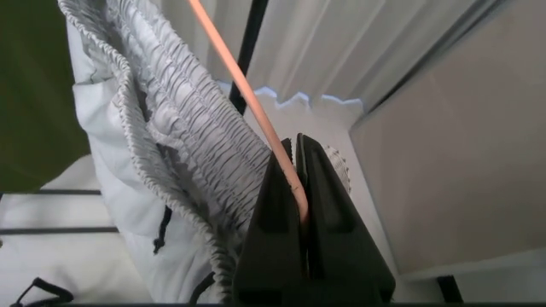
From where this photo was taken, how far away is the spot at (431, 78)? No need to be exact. 121 cm
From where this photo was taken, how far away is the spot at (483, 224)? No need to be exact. 99 cm
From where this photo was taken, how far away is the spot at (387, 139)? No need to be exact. 142 cm
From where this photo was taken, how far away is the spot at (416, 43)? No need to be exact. 133 cm
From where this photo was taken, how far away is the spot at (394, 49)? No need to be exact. 136 cm
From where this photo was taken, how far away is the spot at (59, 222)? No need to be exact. 97 cm
